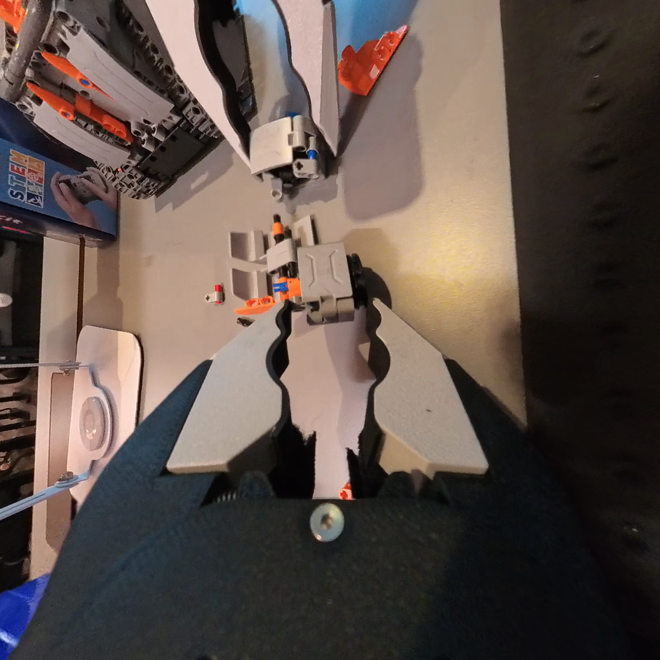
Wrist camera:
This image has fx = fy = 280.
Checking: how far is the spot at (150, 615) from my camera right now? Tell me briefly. Roughly 39 mm from the viewpoint.
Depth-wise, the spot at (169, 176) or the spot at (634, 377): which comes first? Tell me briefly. The spot at (634, 377) sits closer.
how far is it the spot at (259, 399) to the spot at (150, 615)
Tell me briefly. About 44 mm.
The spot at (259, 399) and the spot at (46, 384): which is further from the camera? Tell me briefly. That's the spot at (46, 384).
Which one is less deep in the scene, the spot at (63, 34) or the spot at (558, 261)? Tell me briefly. the spot at (558, 261)
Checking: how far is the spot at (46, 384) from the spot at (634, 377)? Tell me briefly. Approximately 664 mm.
